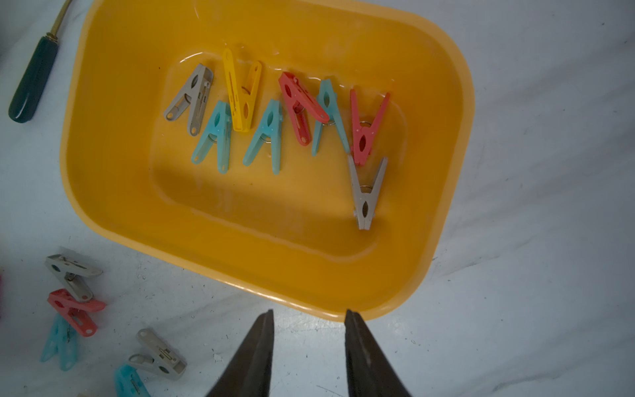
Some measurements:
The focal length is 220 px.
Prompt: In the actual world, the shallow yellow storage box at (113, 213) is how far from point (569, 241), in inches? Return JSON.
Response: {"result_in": 13.9}

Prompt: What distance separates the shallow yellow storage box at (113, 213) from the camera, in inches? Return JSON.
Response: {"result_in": 6.9}

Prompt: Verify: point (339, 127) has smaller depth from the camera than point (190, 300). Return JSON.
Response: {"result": true}

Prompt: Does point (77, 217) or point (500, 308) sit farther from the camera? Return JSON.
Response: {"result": "point (77, 217)"}

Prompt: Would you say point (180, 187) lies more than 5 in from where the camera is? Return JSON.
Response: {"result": true}

